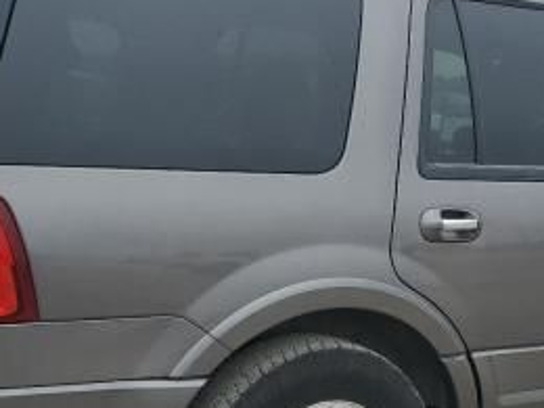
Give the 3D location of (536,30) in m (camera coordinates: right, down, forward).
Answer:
(0.89, -0.59, 3.63)

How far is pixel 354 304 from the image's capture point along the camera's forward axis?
305 centimetres

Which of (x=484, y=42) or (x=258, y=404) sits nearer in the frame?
(x=258, y=404)

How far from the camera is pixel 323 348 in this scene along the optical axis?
3025mm

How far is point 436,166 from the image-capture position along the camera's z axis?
3264 millimetres

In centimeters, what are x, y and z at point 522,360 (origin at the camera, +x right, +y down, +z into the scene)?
(80, 50, 340)

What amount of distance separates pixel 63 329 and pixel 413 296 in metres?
1.02

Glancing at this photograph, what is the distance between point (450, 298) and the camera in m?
3.22

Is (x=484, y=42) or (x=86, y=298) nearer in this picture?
(x=86, y=298)

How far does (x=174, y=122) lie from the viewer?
2.89 m

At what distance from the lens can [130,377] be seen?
9.15 ft

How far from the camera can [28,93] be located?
2.75 meters

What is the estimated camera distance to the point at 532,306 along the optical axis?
3.38 m

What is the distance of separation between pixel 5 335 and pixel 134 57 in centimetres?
79

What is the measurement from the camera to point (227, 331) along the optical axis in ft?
9.42

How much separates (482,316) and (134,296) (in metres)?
1.12

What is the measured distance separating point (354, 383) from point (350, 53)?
0.98 meters

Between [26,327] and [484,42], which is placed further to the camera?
[484,42]

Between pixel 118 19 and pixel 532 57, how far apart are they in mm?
1438

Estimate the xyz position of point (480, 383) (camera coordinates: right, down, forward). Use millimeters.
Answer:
(654, 565, 3334)
